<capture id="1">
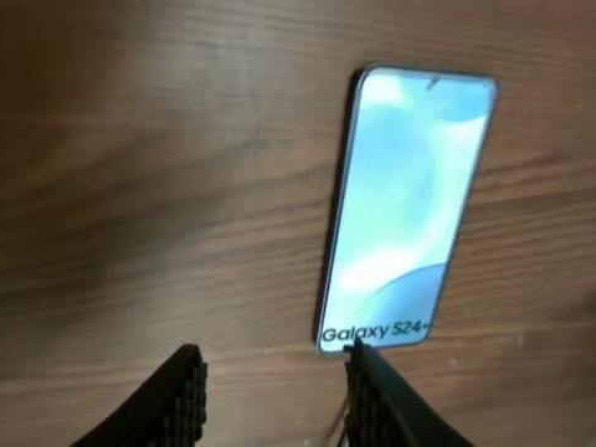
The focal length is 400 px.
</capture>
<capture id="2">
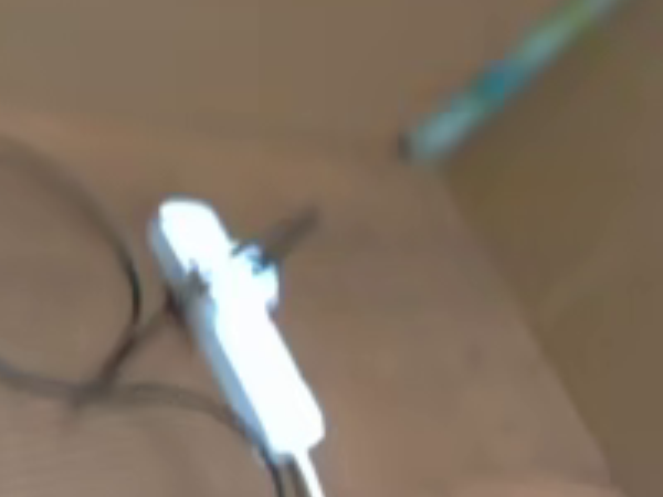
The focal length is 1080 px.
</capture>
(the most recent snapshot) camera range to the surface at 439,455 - 93 cm
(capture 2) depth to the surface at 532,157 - 117 cm
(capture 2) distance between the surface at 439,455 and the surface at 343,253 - 20 cm
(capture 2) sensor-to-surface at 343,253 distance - 101 cm
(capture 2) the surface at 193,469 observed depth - 73 cm
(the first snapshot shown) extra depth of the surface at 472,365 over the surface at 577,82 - 7 cm
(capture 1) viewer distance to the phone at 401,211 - 22 cm
